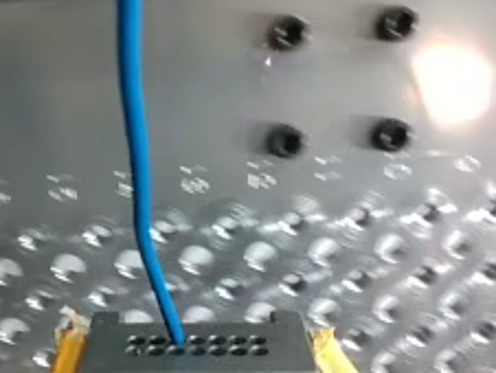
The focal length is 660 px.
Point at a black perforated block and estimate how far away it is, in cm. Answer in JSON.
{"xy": [200, 363], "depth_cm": 11.8}
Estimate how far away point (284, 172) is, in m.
0.197
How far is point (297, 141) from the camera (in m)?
0.192
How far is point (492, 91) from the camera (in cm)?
19.0
